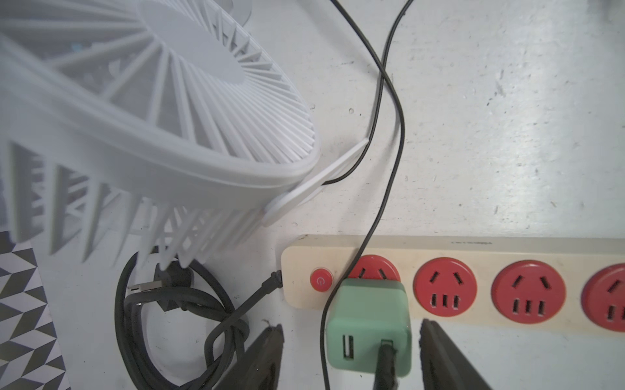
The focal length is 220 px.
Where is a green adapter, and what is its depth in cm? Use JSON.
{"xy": [368, 317], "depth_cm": 10.2}
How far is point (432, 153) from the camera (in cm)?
15.1
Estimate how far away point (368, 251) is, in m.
0.136
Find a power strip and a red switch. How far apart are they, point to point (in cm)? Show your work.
Power strip: at (473, 248), depth ≈ 12.8 cm
Red switch: at (321, 279), depth ≈ 14.5 cm
Difference across the image ≈ 9.1 cm
Depth difference = 14.5 - 12.8 = 1.7 cm
Total distance = √(difference across the image² + depth difference²) = √(9.1² + 1.7²) = 9.3 cm
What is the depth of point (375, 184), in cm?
16.2
